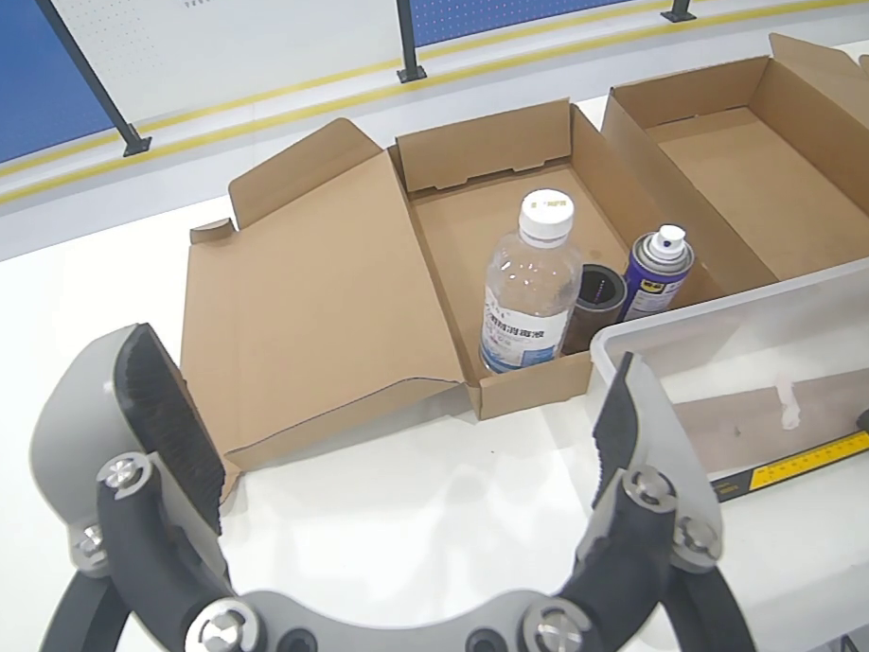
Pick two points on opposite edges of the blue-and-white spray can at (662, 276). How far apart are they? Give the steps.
Real size ≈ 3.9 cm
Opposite edges: (628, 268), (682, 281)
Size in pixels = sqrt((682 - 628)^2 + (281 - 268)^2) = 56 px
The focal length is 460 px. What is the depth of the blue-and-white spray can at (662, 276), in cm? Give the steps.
Distance = focal length * real size / size in pixels = 460 * 3.9 / 56 = 32.0 cm
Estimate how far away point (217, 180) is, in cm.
206.7
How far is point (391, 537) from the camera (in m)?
0.346
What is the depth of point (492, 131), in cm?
51.0
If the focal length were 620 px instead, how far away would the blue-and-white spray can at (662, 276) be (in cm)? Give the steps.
Distance = focal length * real size / size in pixels = 620 * 3.9 / 56 = 43.2 cm
